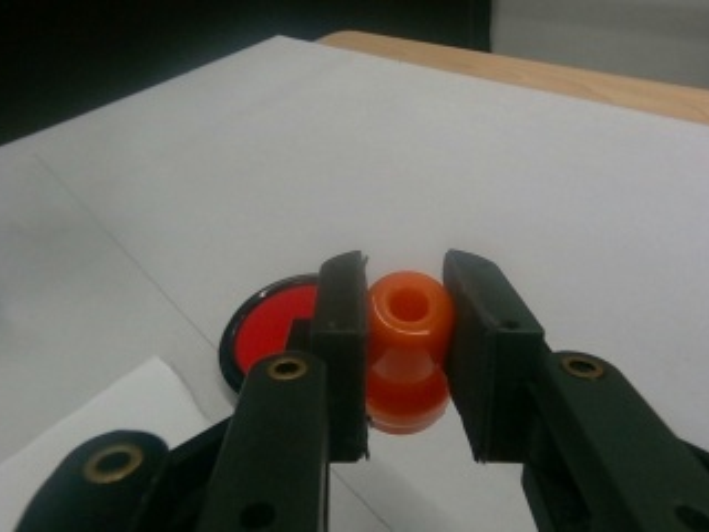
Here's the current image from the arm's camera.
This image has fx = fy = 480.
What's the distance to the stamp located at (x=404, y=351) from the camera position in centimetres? 8.8
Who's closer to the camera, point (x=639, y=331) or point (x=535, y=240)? point (x=639, y=331)
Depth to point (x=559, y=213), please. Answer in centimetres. 24.7
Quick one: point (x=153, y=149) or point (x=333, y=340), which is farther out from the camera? point (x=153, y=149)
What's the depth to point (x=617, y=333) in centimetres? 18.7
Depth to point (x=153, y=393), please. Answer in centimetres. 19.9
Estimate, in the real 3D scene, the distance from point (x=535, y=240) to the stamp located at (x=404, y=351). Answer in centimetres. 16.9
